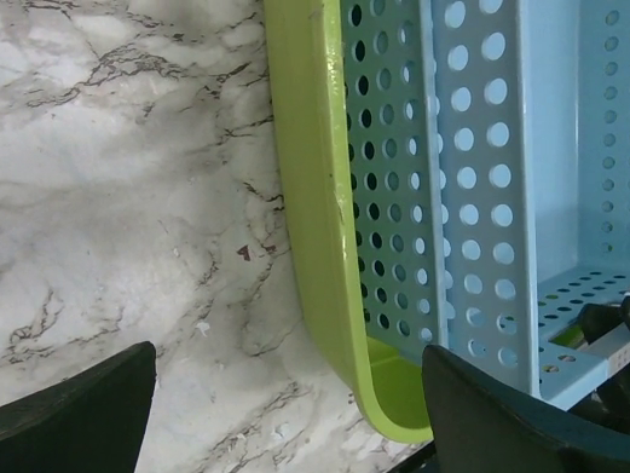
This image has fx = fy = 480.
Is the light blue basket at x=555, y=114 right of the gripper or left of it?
right
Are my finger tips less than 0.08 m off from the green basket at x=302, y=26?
No
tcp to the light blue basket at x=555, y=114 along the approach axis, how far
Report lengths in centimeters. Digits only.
24.1
